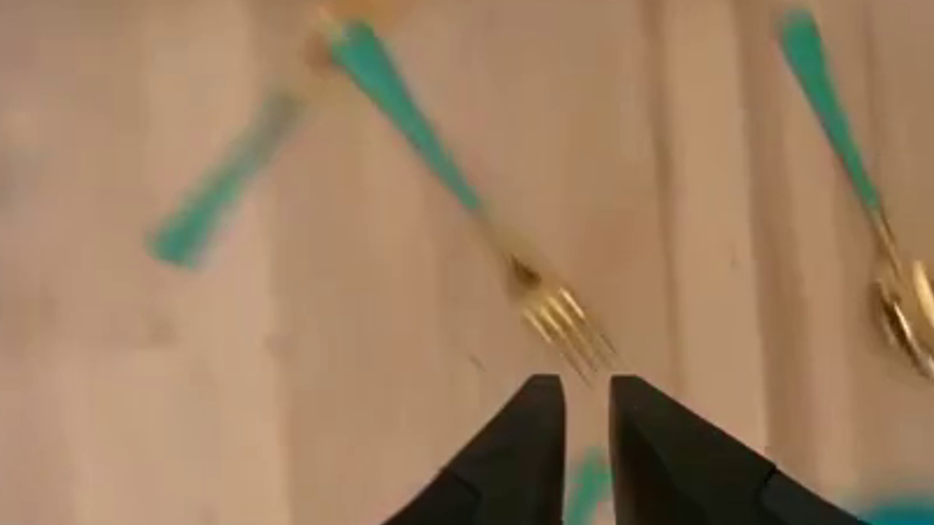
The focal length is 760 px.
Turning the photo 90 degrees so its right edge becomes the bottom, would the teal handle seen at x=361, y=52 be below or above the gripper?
above
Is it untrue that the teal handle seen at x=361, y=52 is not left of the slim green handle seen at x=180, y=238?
no
